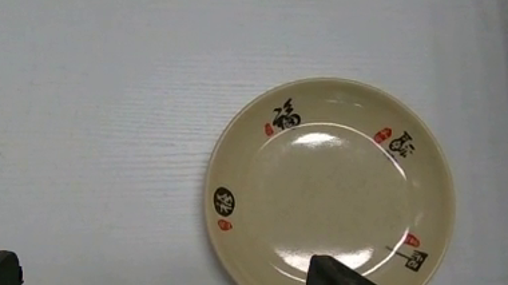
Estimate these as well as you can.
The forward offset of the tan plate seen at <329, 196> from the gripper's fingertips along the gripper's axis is 5.3 in.
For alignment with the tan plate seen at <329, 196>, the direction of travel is right.
